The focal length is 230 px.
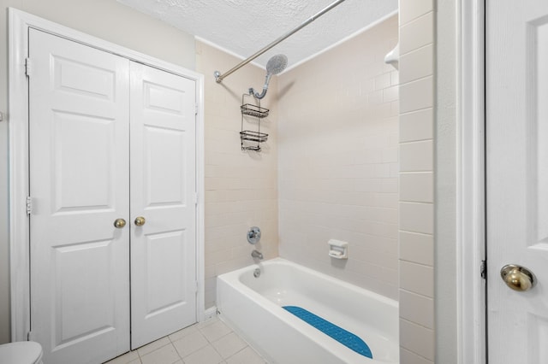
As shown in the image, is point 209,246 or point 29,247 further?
point 209,246

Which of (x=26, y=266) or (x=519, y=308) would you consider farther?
(x=26, y=266)

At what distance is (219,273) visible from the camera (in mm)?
2129

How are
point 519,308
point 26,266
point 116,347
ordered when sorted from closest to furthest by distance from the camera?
point 519,308, point 26,266, point 116,347

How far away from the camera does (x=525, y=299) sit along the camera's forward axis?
696 mm

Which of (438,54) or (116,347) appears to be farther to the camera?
(116,347)

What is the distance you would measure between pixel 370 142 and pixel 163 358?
221 centimetres

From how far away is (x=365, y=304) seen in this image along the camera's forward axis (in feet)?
5.92

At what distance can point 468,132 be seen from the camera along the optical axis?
0.75m

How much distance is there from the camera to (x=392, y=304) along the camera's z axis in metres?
1.66

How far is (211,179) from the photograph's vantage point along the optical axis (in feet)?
6.83

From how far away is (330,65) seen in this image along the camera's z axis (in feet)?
6.92

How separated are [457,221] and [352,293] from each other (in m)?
1.37

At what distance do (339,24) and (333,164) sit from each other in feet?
3.73

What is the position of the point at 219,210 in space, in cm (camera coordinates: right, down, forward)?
(-51, 27, 213)

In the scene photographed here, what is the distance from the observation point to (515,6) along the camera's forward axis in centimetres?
71

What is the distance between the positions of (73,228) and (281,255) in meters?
1.87

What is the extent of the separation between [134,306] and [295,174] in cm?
177

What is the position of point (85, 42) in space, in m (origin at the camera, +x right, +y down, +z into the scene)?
(-1.21, -0.90, 1.46)

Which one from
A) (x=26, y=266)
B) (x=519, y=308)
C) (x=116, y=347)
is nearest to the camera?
(x=519, y=308)

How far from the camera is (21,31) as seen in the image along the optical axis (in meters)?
1.27

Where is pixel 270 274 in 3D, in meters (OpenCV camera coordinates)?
(-0.04, 0.98, 2.41)

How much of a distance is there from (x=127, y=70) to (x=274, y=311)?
1.97 m
